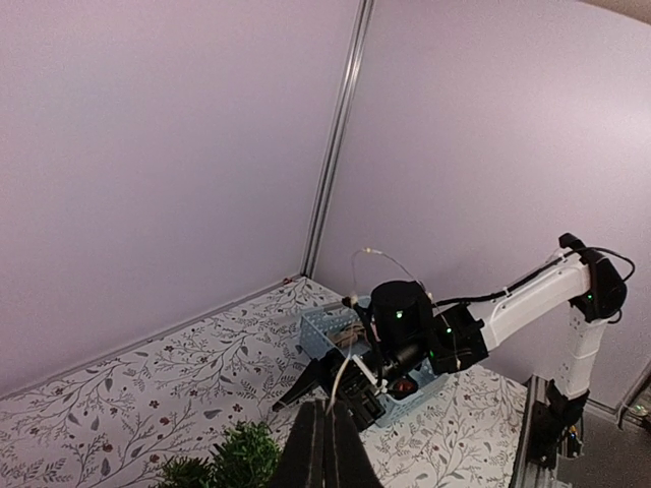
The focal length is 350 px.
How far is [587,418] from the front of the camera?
60.1 cm

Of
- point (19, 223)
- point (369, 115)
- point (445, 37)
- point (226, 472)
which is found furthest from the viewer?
point (369, 115)

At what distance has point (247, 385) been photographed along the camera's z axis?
0.586 m

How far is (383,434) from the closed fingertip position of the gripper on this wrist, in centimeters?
54.0

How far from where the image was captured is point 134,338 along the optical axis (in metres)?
0.613

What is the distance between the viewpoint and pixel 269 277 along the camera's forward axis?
37.18 inches

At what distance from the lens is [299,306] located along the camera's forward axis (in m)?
0.878

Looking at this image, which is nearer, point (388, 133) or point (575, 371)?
point (575, 371)

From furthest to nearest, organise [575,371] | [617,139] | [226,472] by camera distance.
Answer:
[617,139] → [575,371] → [226,472]

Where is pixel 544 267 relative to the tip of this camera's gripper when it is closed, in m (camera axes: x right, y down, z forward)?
(0.311, -0.012, 0.324)

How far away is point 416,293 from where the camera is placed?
1.331ft

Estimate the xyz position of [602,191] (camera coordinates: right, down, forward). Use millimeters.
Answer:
(628, -108, 599)

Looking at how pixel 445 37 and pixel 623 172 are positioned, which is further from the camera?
pixel 445 37

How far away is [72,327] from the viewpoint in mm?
484

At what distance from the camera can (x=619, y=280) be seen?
37.1 cm

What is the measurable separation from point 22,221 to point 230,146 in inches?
16.25

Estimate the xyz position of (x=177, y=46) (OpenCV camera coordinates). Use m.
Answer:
(-0.236, -0.315, 0.471)

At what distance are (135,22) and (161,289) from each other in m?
0.488

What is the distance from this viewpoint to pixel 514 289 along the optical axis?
0.422m

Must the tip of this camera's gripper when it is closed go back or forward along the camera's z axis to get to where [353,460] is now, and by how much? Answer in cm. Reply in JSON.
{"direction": "back", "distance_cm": 3.1}

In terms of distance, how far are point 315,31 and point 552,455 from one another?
1059 mm

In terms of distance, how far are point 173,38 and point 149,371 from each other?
574 millimetres

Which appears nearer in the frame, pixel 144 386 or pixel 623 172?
pixel 144 386

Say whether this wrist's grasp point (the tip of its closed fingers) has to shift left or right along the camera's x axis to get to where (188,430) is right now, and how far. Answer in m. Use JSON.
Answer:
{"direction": "left", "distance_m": 0.210}

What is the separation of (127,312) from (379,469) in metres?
0.529

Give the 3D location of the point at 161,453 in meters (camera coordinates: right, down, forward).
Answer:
(-0.236, 0.314, 0.404)

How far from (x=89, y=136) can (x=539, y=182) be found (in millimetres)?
880
